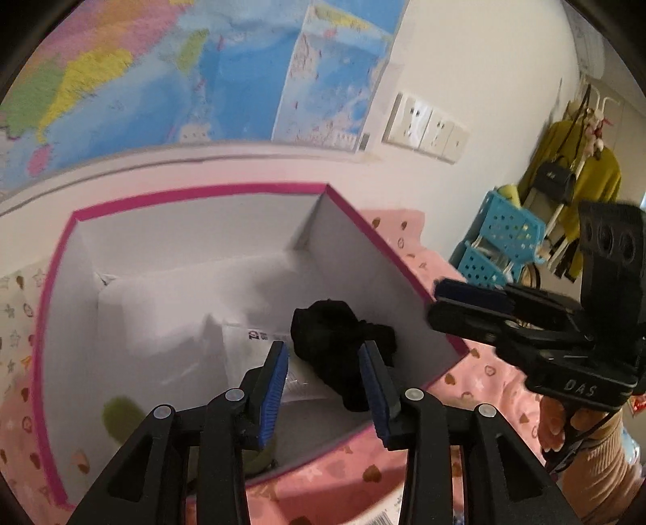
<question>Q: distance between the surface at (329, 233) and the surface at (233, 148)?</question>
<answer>My estimate is 15.2 centimeters.</answer>
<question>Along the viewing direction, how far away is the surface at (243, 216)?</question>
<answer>Depth: 25.9 centimeters.</answer>
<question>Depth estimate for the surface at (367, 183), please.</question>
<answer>I'd say 37.9 centimeters.</answer>
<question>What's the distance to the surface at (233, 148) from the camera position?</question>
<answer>It's about 23.1 centimeters away.</answer>
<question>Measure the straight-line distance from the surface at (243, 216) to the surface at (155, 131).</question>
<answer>14.0 centimeters or so.</answer>
